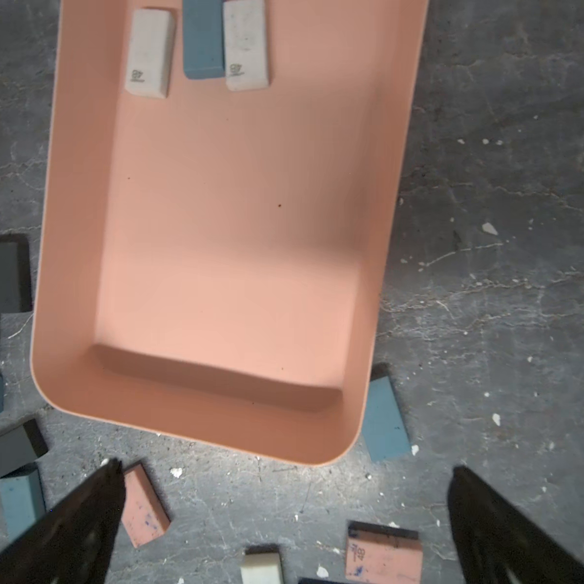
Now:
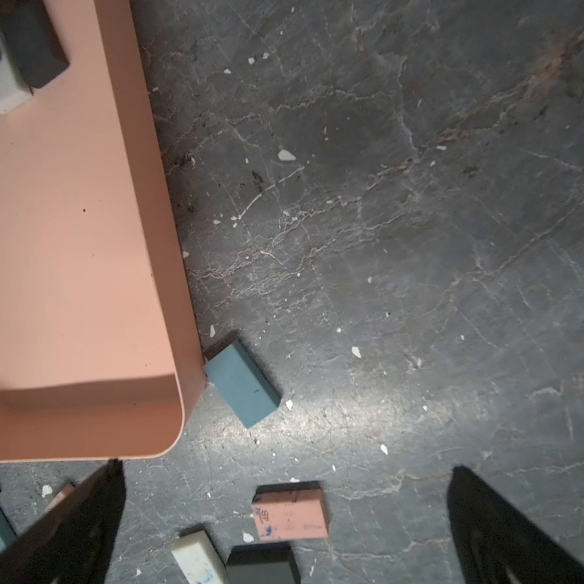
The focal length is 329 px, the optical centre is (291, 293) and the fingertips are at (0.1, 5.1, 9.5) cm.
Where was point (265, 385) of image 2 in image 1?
[403, 424]
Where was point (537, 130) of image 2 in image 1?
out of view
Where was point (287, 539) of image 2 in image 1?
out of view
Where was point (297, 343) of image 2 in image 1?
[443, 394]
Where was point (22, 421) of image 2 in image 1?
[117, 383]
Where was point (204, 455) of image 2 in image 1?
[307, 475]
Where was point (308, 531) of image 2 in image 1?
[400, 581]
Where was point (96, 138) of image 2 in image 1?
[316, 148]
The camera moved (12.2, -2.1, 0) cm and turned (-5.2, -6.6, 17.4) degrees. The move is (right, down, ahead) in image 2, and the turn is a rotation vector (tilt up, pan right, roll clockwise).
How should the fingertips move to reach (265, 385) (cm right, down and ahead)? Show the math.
Match in image 1: (403, 424)
Lens distortion: small
Corrected for the turn = (403, 424) rotated by (5.2, 6.6, -17.4) degrees = (474, 351)
Disparity in x = 474 - 265 = 209 px
Pixels from centre = 474 - 291 = 183 px
Depth = (focal length * move right - pixels from centre * move ahead) / disparity = (329 * 12.2 - 183 * 0) / 209 = (4013.8 - 0) / 209 = 4013.8 / 209 = 19.2 cm
Right of the camera: about -1.5 cm
Down from the camera: about 5.0 cm
From the fingertips = (right, down, depth) - fingertips = (-1.5, 5.0, 19.2) - (0.1, 5.1, 9.5) = (-1.6, -0.1, 9.7) cm
Would the fingertips close on that exact spot? no
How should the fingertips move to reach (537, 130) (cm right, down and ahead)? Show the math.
Match in image 1: out of view, so can't triangulate
Depth by eye: about 15.2 cm
Right of the camera: about 11.5 cm
Down from the camera: about -7.0 cm
From the fingertips = (right, down, depth) - fingertips = (11.5, -7.0, 15.2) - (0.1, 5.1, 9.5) = (11.4, -12.1, 5.7) cm
Would the fingertips close on that exact spot? no
